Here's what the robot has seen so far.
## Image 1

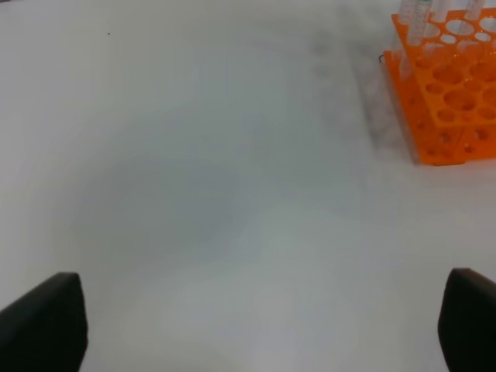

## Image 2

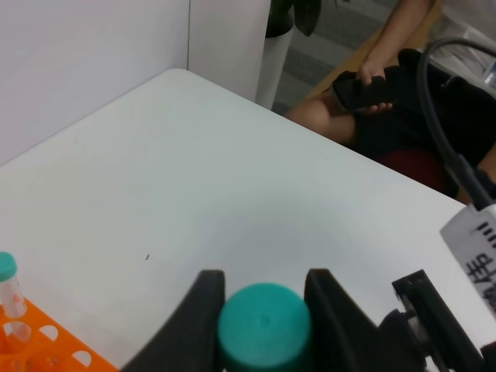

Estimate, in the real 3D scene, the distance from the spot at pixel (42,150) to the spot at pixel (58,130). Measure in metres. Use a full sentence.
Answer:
The distance from the spot at pixel (42,150) to the spot at pixel (58,130) is 0.034 m.
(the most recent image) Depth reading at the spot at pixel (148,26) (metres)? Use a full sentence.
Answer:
The estimated depth of the spot at pixel (148,26) from the camera is 0.561 m.
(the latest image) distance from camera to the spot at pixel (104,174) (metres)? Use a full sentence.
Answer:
The spot at pixel (104,174) has a depth from the camera of 0.462 m.
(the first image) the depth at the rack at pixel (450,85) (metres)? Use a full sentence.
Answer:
The rack at pixel (450,85) appears at a camera distance of 0.359 m.
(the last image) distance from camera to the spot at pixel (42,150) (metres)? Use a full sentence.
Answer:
The camera sees the spot at pixel (42,150) at a depth of 0.470 m.
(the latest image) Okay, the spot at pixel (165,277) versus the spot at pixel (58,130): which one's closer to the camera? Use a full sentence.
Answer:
Of the spot at pixel (165,277) and the spot at pixel (58,130), the one in front from the camera's view is the spot at pixel (165,277).
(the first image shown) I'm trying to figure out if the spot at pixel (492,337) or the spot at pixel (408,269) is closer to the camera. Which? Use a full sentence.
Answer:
Out of the spot at pixel (492,337) and the spot at pixel (408,269), closest to the camera is the spot at pixel (492,337).
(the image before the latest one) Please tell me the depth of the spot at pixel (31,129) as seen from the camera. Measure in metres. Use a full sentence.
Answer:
The spot at pixel (31,129) appears at a camera distance of 0.398 m.
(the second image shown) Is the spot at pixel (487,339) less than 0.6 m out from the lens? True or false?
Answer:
True
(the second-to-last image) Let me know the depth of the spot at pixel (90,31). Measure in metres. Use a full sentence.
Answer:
The camera sees the spot at pixel (90,31) at a depth of 0.486 m.
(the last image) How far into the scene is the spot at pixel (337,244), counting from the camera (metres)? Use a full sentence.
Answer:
The spot at pixel (337,244) lies at roughly 0.453 m from the camera.
